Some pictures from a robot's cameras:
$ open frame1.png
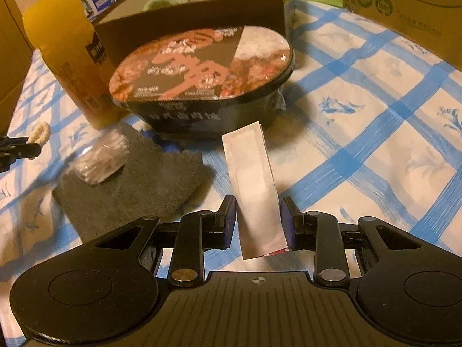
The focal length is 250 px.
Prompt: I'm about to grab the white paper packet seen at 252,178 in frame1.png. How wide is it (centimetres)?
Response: 2.7

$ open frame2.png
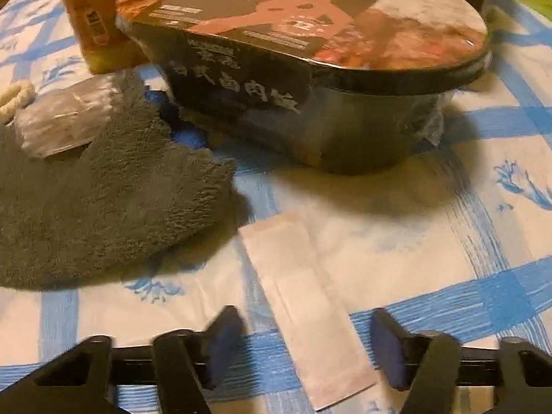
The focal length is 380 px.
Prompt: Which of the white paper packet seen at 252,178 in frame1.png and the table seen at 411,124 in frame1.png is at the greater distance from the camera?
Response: table

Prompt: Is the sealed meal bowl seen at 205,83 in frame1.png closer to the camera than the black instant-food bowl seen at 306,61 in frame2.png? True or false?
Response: false

